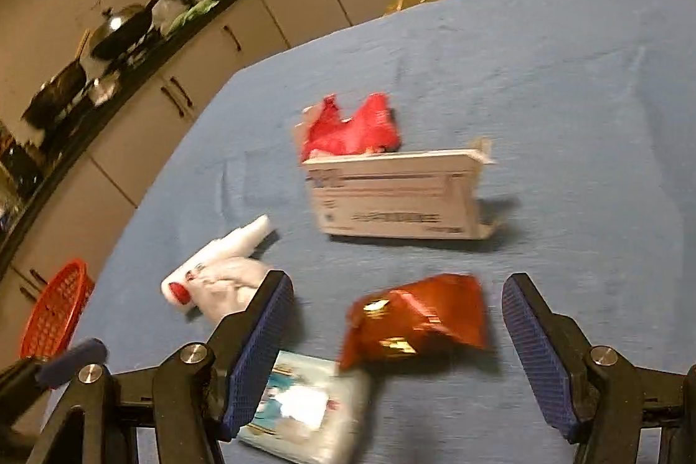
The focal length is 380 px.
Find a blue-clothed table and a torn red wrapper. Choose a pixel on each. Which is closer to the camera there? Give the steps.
Blue-clothed table: at (653, 134), depth ≈ 20.5 cm
Torn red wrapper: at (351, 127), depth ≈ 31.5 cm
Depths: 20.5 < 31.5
Answer: blue-clothed table
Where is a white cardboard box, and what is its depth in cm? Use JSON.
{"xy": [398, 202], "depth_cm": 20.7}
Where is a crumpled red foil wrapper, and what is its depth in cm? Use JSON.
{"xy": [416, 321], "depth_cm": 15.4}
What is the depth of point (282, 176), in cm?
32.4
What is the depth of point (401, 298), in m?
0.163
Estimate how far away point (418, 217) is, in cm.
20.5
